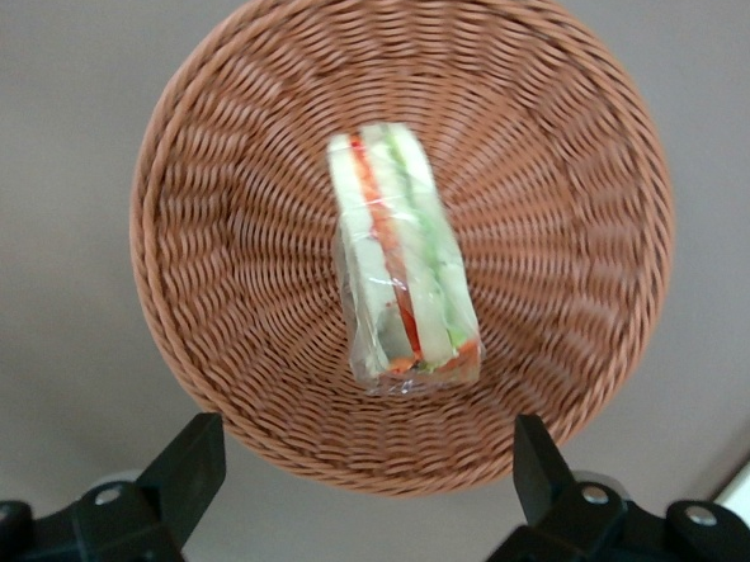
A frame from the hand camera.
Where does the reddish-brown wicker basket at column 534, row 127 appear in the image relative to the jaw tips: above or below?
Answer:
above
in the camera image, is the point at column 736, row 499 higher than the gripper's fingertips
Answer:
no
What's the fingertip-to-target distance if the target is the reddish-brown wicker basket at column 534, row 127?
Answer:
20.4 cm
